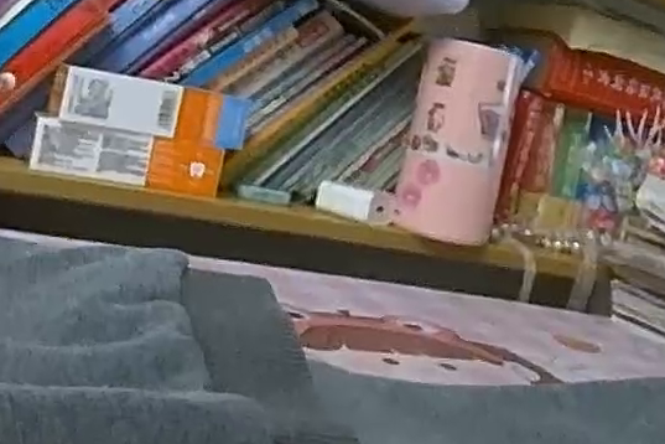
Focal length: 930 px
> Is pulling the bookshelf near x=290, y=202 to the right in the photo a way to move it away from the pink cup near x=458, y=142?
No
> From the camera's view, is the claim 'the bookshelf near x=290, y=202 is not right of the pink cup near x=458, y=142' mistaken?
No
